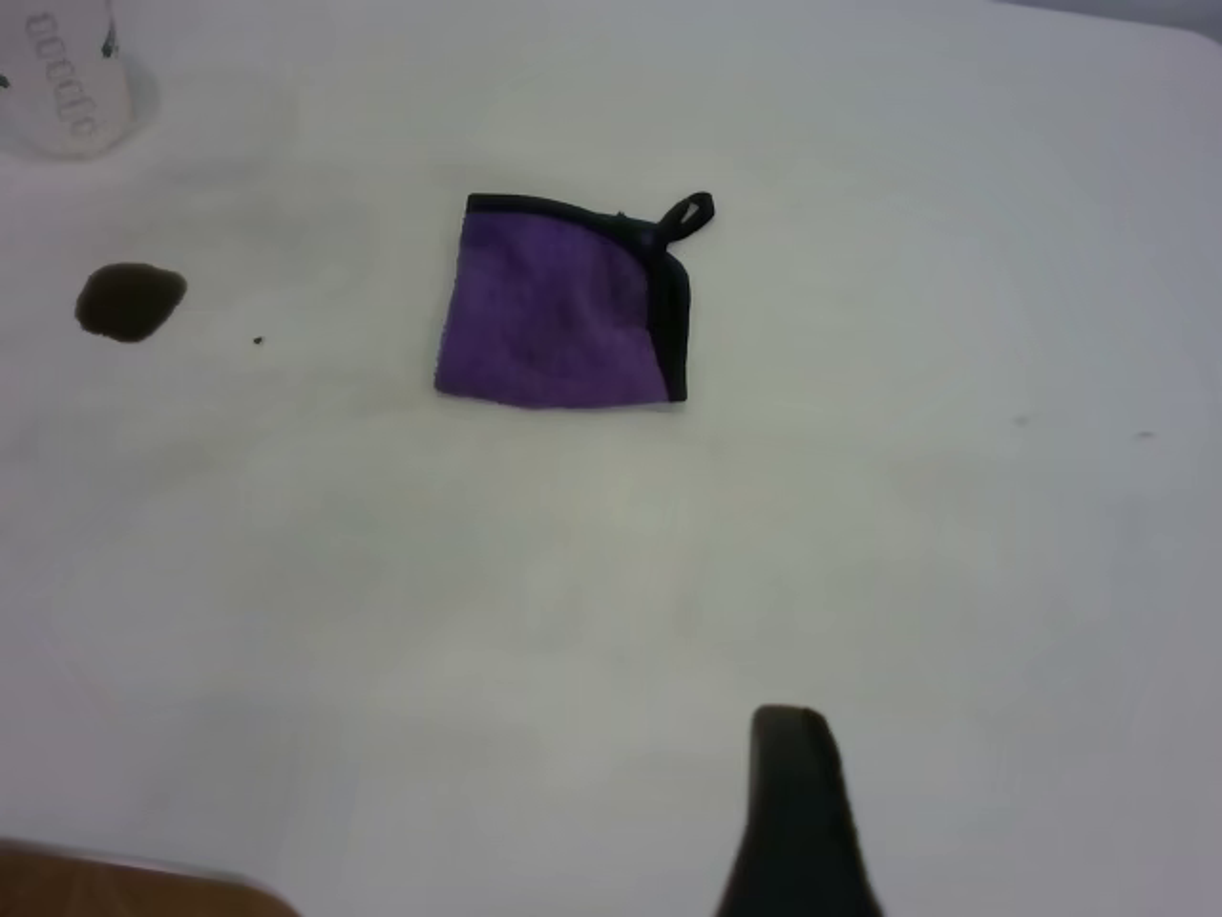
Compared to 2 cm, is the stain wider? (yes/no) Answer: yes
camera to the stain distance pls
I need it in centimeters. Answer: about 58.0 cm
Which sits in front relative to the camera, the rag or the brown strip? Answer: the brown strip
